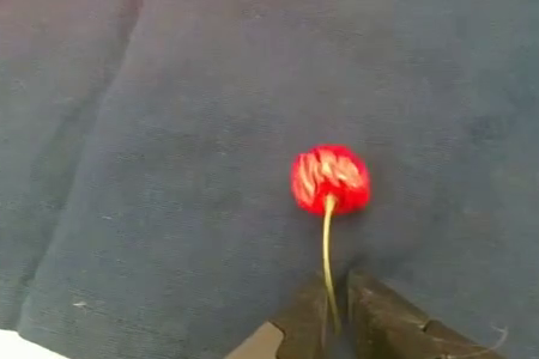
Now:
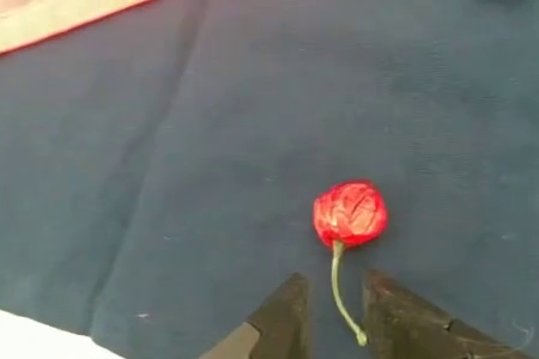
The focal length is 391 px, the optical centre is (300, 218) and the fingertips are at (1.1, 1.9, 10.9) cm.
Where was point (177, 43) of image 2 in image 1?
[117, 14]
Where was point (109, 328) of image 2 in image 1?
[40, 320]
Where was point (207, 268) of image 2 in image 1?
[155, 250]
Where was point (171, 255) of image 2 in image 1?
[113, 237]
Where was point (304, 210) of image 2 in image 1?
[260, 184]
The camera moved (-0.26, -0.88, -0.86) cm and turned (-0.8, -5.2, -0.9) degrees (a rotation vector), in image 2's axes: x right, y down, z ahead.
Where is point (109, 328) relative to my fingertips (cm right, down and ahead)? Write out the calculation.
In image 1: (40, 320)
Lens distortion: small
With the camera's turn undone = (40, 320) rotated by (0.8, 5.2, 0.9) degrees = (88, 305)
Disparity in y = 305 − 328 = -23 px
Pixels from centre = 305 − 218 = 87 px
Depth = (focal length × move down − pixels from centre × move ahead) / disparity = (391 × (-0.88) − 87 × (-0.86)) / (-23) = (-344.08 − (-74.82)) / (-23) = -269.26 / (-23) = 11.7 cm
Right of the camera = (x − centre x) × depth / focal length = (109 − 300) × 11.7 / 391 = -5.7 cm
Down from the camera = (y − centre y) × depth / focal length = (328 − 218) × 11.7 / 391 = 3.3 cm
From the fingertips = (right, down, depth) − fingertips = (-5.7, 3.3, 11.7) − (1.1, 1.9, 10.9) = (-6.8, 1.4, 0.8) cm
Between the fingers? no
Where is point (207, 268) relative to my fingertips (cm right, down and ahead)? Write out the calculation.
In image 1: (155, 250)
Lens distortion: small
With the camera's turn undone = (155, 250) rotated by (0.8, 5.2, 0.9) degrees = (194, 242)
Disparity in y = 242 − 268 = -26 px
Pixels from centre = 242 − 218 = 24 px
Depth = (focal length × move down − pixels from centre × move ahead) / disparity = (391 × (-0.88) − 24 × (-0.86)) / (-26) = (-344.08 − (-20.64)) / (-26) = -323.44 / (-26) = 12.4 cm
Right of the camera = (x − centre x) × depth / focal length = (207 − 300) × 12.4 / 391 = -2.9 cm
Down from the camera = (y − centre y) × depth / focal length = (268 − 218) × 12.4 / 391 = 1.6 cm
From the fingertips = (right, down, depth) − fingertips = (-2.9, 1.6, 12.4) − (1.1, 1.9, 10.9) = (-4.0, -0.3, 1.5) cm
Between the fingers? maybe
